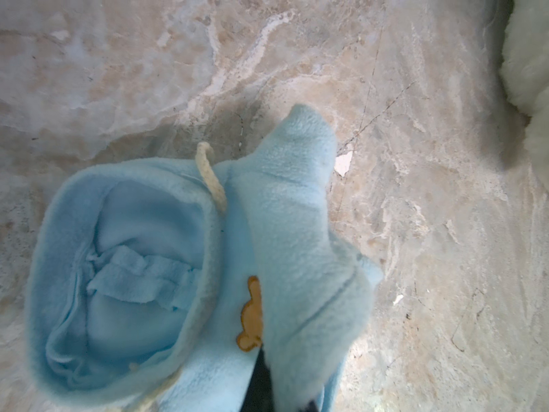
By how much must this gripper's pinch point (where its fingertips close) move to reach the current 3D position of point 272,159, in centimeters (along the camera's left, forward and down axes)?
(0.0, 1.0, -7.2)

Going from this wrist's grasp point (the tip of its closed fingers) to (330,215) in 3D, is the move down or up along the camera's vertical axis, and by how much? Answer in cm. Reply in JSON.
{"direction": "up", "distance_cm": 4.6}

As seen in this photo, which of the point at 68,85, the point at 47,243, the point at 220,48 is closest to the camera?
the point at 47,243

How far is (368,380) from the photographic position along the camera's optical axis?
0.172 m

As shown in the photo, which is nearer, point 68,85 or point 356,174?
point 68,85

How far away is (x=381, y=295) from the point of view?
0.181 m

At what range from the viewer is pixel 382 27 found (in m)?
0.200

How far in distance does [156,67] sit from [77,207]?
0.091 meters

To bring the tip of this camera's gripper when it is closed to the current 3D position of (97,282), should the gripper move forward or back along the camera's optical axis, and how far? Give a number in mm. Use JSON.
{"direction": "forward", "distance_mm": 23}

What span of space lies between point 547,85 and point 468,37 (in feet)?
0.260

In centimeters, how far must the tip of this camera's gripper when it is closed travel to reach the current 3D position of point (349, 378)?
11.5

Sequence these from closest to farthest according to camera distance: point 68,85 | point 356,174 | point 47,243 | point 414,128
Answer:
point 47,243 → point 68,85 → point 356,174 → point 414,128

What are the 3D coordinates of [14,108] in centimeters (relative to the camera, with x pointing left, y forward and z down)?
(13.9, 12.4, -4.9)

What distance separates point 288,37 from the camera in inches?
6.85

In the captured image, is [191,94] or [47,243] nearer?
[47,243]

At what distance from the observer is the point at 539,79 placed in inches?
7.92

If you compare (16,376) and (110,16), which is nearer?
(16,376)

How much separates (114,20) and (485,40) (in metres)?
0.330

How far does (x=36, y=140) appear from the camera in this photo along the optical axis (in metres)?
0.126

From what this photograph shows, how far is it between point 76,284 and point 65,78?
107 mm

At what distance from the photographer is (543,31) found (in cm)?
19.7

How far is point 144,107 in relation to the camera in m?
0.143

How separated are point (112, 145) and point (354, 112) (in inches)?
6.70

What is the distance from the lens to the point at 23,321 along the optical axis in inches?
4.66

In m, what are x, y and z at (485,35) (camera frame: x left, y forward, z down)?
(-0.215, 0.239, -0.162)

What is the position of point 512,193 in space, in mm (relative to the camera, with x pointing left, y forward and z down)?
(-242, 234, -12)

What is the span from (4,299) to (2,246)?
0.083ft
